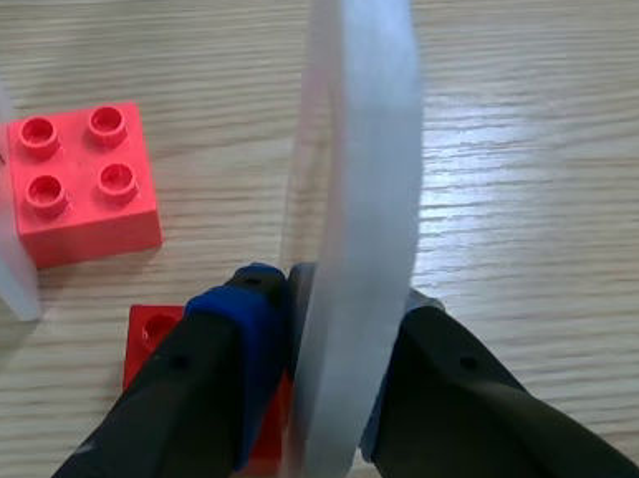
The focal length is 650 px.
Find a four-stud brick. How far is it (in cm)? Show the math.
Location: (85, 181)
Endpoints: (61, 112), (88, 261)
Apparent span = √((88 − 61)² + (261 − 112)²) = 151 px
Physical span ≈ 3.6 cm
Distance from the camera = focal length × physical span ÷ apparent span = 650 × 3.6 ÷ 151 = 15.5 cm
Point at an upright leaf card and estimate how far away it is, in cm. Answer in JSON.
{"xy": [356, 139], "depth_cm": 8.3}
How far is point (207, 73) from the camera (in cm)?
19.2
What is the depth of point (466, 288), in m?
0.168
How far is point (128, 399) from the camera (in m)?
0.107
